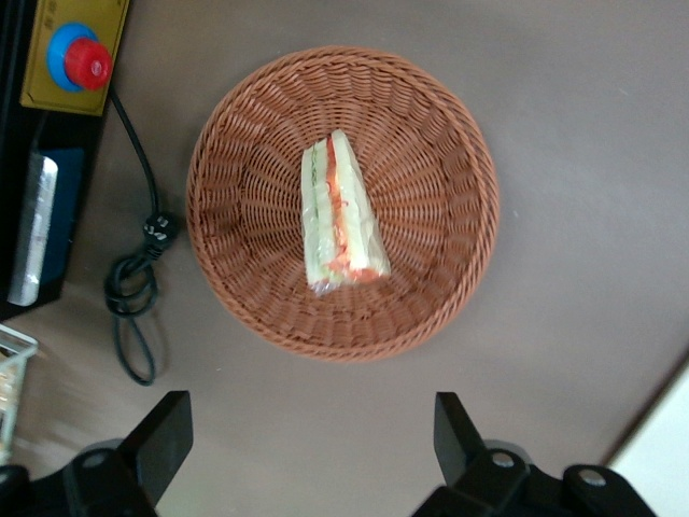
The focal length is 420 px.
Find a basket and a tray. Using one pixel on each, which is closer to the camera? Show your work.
Basket: at (452, 270), depth: about 39.8 cm
Tray: at (662, 464), depth: about 45.9 cm
Depths: 39.8 < 45.9
Closer: basket
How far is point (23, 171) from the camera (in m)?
0.36
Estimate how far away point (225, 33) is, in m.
0.41
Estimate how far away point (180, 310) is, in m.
0.50
